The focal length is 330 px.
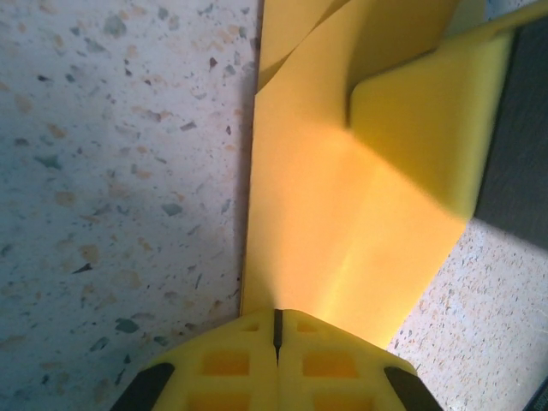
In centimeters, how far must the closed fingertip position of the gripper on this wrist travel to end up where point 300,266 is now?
1.8

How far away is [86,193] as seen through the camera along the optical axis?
0.061 m

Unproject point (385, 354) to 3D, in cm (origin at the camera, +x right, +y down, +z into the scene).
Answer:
(2.3, 3.0, 6.7)

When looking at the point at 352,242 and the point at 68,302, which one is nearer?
the point at 68,302

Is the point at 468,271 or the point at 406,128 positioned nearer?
the point at 406,128

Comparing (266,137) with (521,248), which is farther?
(521,248)

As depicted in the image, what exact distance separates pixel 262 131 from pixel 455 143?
0.135ft

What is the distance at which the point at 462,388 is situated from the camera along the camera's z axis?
0.667 ft

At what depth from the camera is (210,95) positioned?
0.230ft

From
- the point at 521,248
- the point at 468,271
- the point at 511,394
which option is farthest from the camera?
the point at 511,394

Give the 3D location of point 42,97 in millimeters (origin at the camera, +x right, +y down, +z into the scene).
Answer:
(-38, -18, 54)

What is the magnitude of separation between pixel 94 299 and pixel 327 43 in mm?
78

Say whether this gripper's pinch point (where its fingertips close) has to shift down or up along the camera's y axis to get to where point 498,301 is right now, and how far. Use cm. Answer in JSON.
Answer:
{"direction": "down", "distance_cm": 2.6}

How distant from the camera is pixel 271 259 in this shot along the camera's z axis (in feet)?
0.285

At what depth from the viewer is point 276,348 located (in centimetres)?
6.9

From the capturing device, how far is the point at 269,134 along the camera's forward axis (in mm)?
79

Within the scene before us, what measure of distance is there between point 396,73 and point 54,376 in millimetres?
94

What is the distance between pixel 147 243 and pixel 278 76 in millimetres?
47

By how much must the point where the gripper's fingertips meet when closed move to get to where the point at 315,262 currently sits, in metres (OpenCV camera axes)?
(0.011, -0.018, 0.004)

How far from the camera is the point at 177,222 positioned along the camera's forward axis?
72 millimetres

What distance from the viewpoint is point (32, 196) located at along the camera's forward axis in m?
0.056

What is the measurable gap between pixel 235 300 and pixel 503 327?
0.224 m

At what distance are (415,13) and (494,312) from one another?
19.3 centimetres

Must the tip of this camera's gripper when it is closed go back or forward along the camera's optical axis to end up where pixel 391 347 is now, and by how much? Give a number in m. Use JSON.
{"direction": "forward", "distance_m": 0.046}

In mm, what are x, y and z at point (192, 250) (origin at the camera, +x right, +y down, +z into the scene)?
(-19, 10, 76)

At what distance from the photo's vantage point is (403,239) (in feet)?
0.407

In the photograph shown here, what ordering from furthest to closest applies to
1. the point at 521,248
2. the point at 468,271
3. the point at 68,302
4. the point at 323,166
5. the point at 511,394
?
the point at 511,394
the point at 521,248
the point at 468,271
the point at 323,166
the point at 68,302
